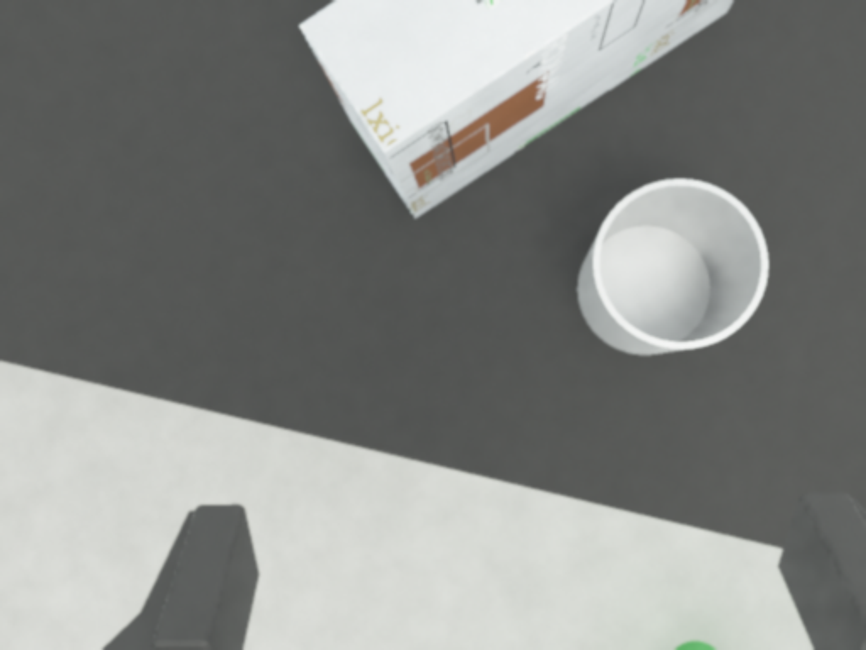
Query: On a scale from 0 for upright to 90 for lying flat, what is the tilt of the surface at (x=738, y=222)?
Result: 2 degrees
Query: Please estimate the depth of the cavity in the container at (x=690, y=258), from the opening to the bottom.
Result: 6.6 centimeters
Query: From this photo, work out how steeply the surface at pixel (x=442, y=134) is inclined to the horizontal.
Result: 90 degrees
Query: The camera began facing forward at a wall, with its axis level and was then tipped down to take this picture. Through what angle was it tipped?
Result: 83 degrees
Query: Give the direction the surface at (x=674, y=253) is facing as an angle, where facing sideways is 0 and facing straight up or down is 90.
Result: 90 degrees
